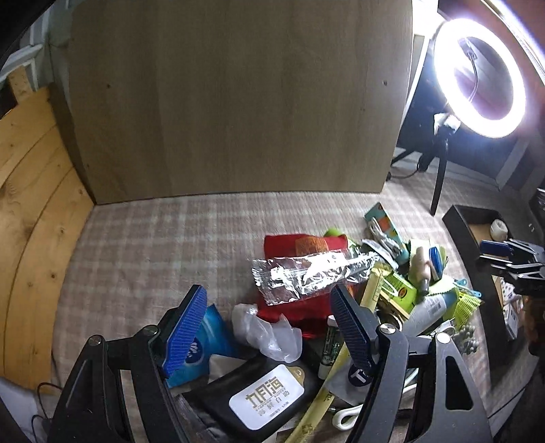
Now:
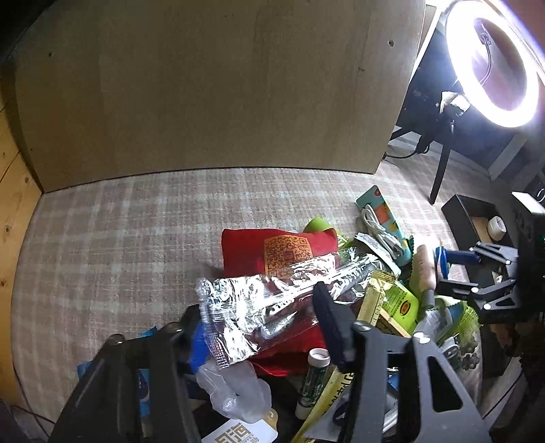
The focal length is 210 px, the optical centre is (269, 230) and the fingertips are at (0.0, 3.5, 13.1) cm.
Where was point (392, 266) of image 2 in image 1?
[391, 262]
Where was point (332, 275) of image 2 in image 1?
[343, 262]
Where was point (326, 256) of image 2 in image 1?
[339, 251]
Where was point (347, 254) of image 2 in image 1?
[354, 250]
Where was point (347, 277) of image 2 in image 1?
[354, 264]
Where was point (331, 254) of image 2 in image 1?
[342, 250]
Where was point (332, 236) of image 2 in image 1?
[344, 239]
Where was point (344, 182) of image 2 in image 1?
[354, 201]
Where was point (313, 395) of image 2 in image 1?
[332, 353]
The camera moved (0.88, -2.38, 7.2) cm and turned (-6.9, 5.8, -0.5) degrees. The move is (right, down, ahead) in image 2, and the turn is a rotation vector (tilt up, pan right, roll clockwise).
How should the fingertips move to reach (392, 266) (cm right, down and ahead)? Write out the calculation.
Match in image 1: (391, 262)
Lens distortion: significant, but it mostly cancels in the depth
With the camera's turn undone = (391, 262) rotated by (6.9, -5.8, 0.5) degrees = (363, 236)
Shift in y = 236 - 266 = -30 px
Pixels from centre = 236 - 230 = 6 px
Depth = (focal length * move down - pixels from centre * move ahead) / shift = (210 * (-2.38) - 6 * 7.2) / (-30) = (-499.8 - 43.2) / (-30) = -543 / (-30) = 18.1 cm
Right of the camera ≈ 12.3 cm
Down from the camera ≈ 3.6 cm
Offset = (right, down, depth) - fingertips = (12.3, 3.6, 18.1) - (0.0, 3.5, 13.1) = (12.3, 0.1, 5.0) cm
Between the fingers? no
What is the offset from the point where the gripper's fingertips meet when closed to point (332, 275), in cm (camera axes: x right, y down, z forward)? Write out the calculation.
Match in image 1: (343, 262)
Lens distortion: small
With the camera's turn undone = (343, 262) rotated by (6.9, -5.8, 0.5) degrees = (319, 236)
Shift in y = 236 - 275 = -39 px
Pixels from centre = 236 - 230 = 6 px
Depth = (focal length * move down - pixels from centre * move ahead) / shift = (210 * (-2.38) - 6 * 7.2) / (-39) = (-499.8 - 43.2) / (-39) = -543 / (-39) = 13.9 cm
Right of the camera ≈ 4.3 cm
Down from the camera ≈ 3.1 cm
Offset = (right, down, depth) - fingertips = (4.3, 3.1, 13.9) - (0.0, 3.5, 13.1) = (4.3, -0.4, 0.8) cm
Between the fingers? maybe
